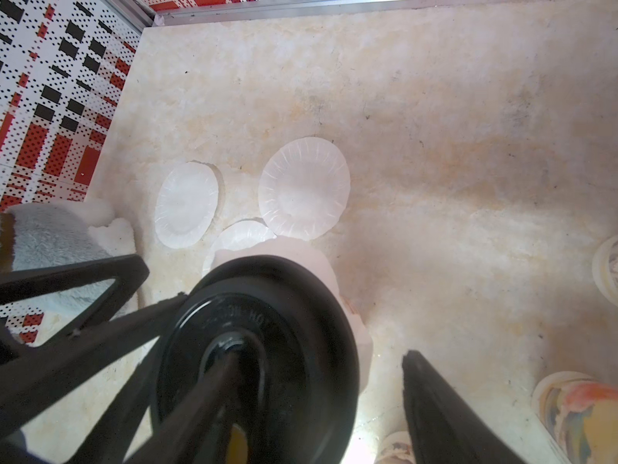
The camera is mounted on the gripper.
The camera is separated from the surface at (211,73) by 40.4 cm.
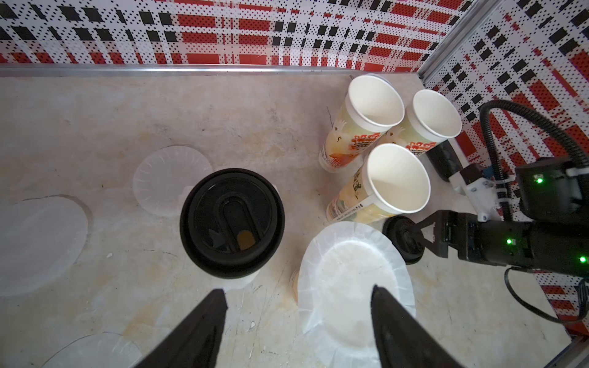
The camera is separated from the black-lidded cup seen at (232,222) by 17.0 cm.
